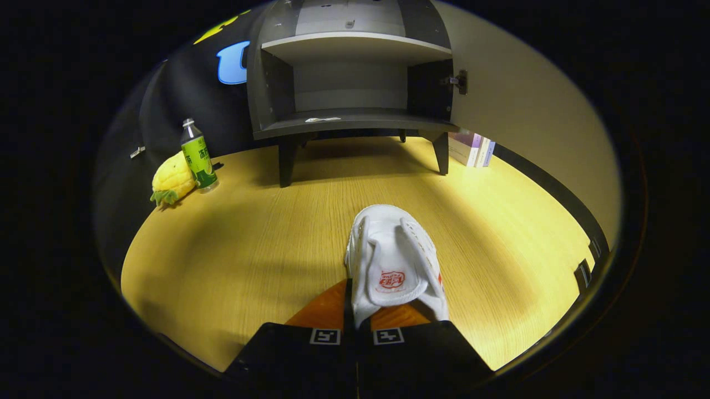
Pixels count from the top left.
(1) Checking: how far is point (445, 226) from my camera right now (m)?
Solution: I'd say 0.232 m.
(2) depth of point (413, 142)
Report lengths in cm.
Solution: 54.1 cm.
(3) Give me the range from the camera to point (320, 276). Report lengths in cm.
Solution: The depth is 17.3 cm.
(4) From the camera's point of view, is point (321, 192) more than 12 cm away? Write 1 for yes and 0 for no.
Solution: 1
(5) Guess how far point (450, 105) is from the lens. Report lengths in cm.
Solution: Looks like 24.7 cm.
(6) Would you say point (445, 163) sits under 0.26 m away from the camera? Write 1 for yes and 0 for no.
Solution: 0
